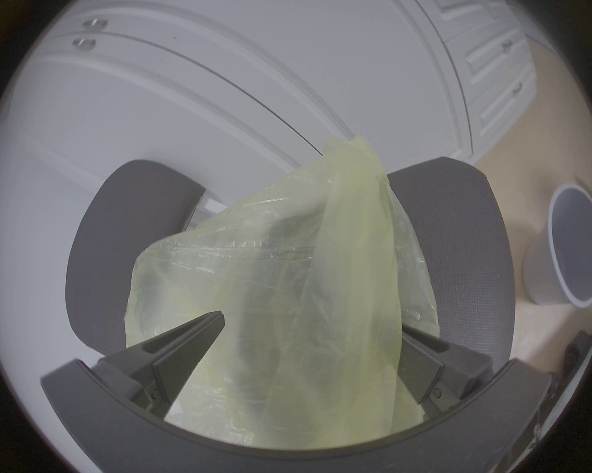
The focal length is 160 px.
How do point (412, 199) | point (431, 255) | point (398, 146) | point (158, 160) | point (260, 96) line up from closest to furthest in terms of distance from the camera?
1. point (431, 255)
2. point (412, 199)
3. point (260, 96)
4. point (158, 160)
5. point (398, 146)

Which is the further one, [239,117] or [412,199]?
[239,117]

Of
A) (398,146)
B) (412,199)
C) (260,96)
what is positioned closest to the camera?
(412,199)

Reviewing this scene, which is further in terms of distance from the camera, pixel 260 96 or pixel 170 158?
pixel 170 158

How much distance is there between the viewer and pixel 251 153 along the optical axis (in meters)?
0.28

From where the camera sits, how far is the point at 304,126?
26.0 cm

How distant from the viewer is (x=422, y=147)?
0.30 meters

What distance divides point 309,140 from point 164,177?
0.29 meters

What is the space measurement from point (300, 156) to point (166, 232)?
0.29 m

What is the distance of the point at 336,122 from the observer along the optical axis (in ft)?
0.85

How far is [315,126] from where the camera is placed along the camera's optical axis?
263 mm

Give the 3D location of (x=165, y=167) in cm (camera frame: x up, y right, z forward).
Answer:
(13.9, -25.8, 24.7)

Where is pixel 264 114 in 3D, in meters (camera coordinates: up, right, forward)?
(0.215, -0.054, 0.235)

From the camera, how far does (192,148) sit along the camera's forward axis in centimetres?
25.2

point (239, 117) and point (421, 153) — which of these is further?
point (421, 153)

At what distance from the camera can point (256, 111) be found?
0.750 ft

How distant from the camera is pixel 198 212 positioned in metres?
0.31

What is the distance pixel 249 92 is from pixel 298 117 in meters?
0.10

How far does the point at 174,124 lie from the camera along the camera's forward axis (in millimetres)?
210

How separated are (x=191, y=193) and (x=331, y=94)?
0.32m

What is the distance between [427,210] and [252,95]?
0.30 m

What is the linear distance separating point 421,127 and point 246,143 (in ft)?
1.29

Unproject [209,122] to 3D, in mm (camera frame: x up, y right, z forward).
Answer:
(205, -153, 226)
